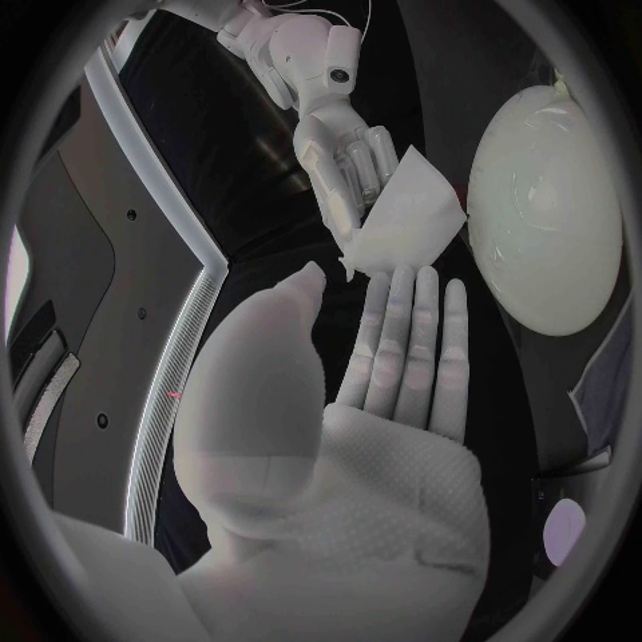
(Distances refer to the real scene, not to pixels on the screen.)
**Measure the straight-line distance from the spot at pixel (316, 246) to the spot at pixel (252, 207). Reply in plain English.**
A string stretched from the spot at pixel (316, 246) to the spot at pixel (252, 207) would measure 54.4 cm.

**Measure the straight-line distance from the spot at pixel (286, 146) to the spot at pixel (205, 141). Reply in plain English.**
A string stretched from the spot at pixel (286, 146) to the spot at pixel (205, 141) would measure 55.7 cm.

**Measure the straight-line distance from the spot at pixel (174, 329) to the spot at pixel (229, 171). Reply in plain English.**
A string stretched from the spot at pixel (174, 329) to the spot at pixel (229, 171) would measure 95.8 cm.

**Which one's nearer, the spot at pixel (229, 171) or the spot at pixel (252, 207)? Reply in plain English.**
In this photo, of the spot at pixel (229, 171) and the spot at pixel (252, 207), the one closer to the camera is the spot at pixel (229, 171).

